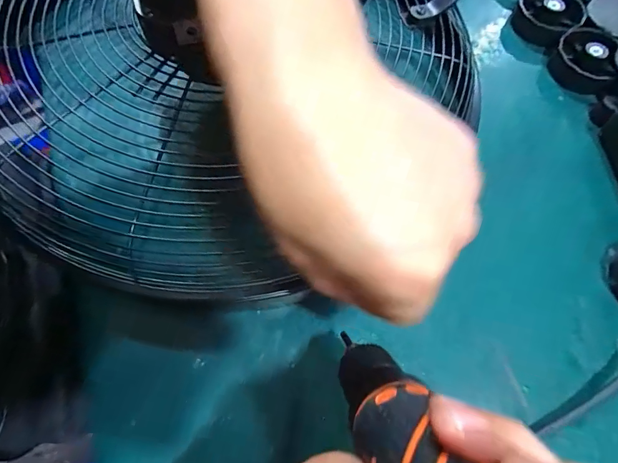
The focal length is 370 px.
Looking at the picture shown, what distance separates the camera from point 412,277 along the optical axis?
0.411 ft

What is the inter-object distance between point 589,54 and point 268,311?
39.9cm

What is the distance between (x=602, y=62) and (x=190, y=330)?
1.502ft

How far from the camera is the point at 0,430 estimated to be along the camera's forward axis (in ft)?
1.20

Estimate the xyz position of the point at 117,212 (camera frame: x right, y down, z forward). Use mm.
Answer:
(-158, -16, 301)

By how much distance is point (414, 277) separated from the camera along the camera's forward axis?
4.93 inches

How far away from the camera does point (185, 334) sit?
0.870 ft

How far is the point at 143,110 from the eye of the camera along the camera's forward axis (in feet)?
1.10

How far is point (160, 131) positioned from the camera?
0.33 meters

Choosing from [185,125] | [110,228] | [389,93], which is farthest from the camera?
[185,125]

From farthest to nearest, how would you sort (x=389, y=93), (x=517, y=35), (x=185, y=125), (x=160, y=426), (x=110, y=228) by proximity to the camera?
(x=517, y=35), (x=185, y=125), (x=110, y=228), (x=160, y=426), (x=389, y=93)

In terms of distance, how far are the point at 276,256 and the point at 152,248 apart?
0.10 metres

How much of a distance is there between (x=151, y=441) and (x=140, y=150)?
0.756ft

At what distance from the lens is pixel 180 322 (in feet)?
0.88

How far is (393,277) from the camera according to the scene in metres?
0.13

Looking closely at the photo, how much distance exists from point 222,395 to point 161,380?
44 mm

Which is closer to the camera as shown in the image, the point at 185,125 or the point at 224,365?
the point at 224,365

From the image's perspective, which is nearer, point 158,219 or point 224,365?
point 224,365

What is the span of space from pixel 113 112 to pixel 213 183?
120mm

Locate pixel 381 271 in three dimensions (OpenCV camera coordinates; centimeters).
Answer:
(2.5, 1.4, 12.8)

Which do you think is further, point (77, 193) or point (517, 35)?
point (517, 35)

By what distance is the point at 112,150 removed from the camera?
323mm

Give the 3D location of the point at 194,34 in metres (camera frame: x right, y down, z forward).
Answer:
(-0.079, -0.135, 0.254)
